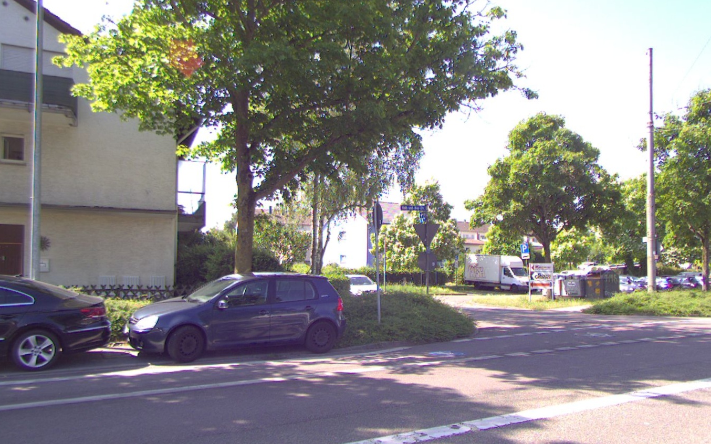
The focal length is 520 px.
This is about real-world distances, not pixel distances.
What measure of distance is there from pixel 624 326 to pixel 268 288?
9348 mm

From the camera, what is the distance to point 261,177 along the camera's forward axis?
46.3 feet

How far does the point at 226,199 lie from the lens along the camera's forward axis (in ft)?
45.5

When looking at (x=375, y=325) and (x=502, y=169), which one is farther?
(x=502, y=169)

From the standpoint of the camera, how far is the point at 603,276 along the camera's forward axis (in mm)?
30737

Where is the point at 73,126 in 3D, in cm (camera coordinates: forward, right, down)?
(1692, -915, -295)

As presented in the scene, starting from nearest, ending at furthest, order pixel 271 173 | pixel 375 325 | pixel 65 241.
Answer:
pixel 375 325 < pixel 271 173 < pixel 65 241

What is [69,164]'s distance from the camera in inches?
660

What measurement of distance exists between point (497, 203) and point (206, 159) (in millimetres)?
17375

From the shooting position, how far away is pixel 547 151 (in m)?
26.3

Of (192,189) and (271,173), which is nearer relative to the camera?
(271,173)

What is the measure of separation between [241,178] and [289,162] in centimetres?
123

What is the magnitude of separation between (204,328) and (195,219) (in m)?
11.1

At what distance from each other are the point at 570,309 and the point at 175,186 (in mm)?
15475

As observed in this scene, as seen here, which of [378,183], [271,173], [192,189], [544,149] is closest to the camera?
[271,173]

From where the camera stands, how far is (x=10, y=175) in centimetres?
1611

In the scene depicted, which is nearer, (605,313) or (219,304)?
(219,304)

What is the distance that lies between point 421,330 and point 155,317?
590cm

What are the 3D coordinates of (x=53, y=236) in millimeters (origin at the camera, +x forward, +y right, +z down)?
(16459, -9672, 461)

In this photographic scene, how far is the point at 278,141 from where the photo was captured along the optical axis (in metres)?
13.3

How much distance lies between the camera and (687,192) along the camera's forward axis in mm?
21892

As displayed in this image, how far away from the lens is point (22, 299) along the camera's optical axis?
25.4ft

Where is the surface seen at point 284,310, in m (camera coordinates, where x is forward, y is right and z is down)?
(9.59, -1.34, 1.60)
